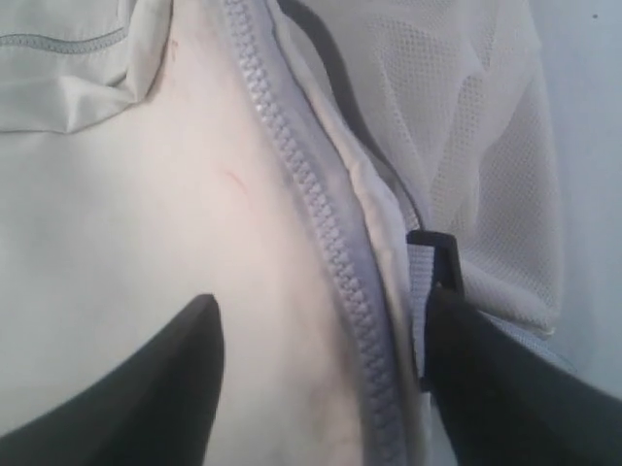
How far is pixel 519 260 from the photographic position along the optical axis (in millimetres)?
229

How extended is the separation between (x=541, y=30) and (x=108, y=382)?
270 mm

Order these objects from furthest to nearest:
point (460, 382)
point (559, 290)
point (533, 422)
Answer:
1. point (559, 290)
2. point (460, 382)
3. point (533, 422)

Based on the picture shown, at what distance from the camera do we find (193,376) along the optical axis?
0.317 feet

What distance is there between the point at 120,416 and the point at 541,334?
202 millimetres

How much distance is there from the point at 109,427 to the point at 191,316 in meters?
0.039

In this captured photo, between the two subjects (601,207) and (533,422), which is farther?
(601,207)

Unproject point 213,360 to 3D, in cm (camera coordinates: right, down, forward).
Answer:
(-2.2, 3.4, 11.0)

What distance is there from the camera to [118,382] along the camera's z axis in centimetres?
8.1

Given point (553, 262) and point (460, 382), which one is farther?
point (553, 262)

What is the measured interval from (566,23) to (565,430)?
258mm

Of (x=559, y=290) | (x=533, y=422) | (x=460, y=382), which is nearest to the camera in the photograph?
(x=533, y=422)

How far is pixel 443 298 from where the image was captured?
0.109 m

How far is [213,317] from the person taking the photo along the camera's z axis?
0.111 m

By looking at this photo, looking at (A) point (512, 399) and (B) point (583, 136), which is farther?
(B) point (583, 136)

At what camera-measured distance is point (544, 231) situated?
0.756 feet

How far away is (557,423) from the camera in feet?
0.207

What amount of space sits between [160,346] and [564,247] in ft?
0.662

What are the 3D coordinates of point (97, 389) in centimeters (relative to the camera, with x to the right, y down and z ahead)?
(-3.5, 2.9, 7.9)

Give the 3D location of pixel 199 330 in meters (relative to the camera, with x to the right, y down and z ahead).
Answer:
(-0.023, 0.025, 0.101)

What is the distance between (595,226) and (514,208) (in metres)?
0.037

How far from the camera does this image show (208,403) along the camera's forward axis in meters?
0.107

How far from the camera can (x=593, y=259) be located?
225mm
